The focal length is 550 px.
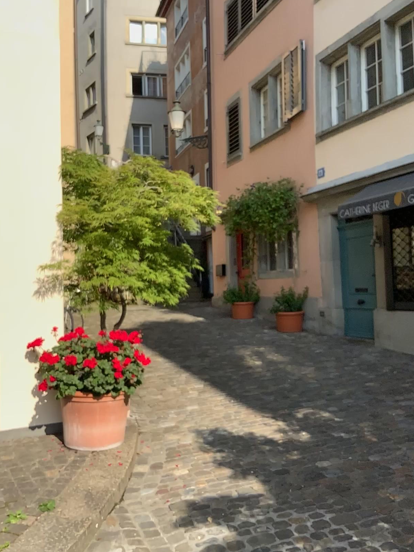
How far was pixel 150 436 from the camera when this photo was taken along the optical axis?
449cm

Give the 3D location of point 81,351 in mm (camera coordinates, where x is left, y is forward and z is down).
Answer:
(921, 4050, 550)

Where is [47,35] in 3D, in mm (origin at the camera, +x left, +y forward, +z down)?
(1302, 4492, -1965)

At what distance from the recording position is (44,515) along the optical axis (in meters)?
2.90

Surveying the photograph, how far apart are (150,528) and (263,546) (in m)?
0.62

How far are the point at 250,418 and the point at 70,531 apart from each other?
2.41 m

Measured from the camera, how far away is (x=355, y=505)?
3131 millimetres

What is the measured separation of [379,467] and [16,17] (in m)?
4.33

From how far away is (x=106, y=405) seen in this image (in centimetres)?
398

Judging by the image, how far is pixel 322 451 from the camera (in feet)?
13.1

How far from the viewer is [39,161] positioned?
14.6 feet

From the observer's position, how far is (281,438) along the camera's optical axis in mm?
4320

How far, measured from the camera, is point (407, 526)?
2895mm

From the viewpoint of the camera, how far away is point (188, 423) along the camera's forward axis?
4832mm

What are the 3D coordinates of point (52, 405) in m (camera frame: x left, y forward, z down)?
(1.24, 4.46, 1.04)

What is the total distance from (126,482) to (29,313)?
1601mm
